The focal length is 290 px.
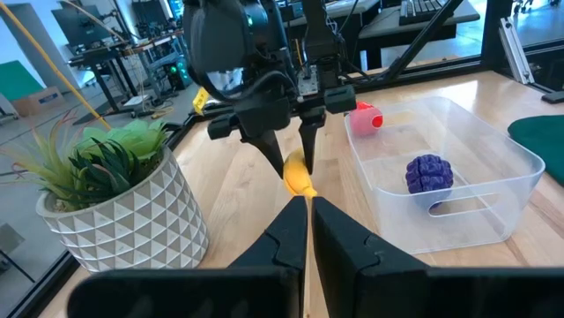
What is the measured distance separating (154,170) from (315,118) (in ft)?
0.589

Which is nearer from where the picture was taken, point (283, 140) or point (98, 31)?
point (283, 140)

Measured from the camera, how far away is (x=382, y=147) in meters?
0.458

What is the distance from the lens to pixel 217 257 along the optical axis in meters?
0.331

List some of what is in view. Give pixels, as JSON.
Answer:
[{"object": "clear tupperware", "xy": [458, 190]}]

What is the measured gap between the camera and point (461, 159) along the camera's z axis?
1.213 ft

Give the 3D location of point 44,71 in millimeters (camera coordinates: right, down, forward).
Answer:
(-4152, -1553, 4889)

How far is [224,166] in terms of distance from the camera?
0.515 m

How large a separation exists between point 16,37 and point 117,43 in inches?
94.46

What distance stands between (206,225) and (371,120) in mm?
307

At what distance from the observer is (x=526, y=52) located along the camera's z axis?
0.633 meters

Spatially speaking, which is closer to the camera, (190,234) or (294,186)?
(190,234)

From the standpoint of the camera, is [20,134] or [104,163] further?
[20,134]

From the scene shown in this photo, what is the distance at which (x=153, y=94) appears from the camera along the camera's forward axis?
14.448ft

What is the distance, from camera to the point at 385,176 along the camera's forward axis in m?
0.395

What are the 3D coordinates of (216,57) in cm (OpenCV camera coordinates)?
(-5.6, -8.5, 23.3)

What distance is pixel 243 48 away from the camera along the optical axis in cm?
23.6

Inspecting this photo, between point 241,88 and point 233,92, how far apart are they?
1.4 cm
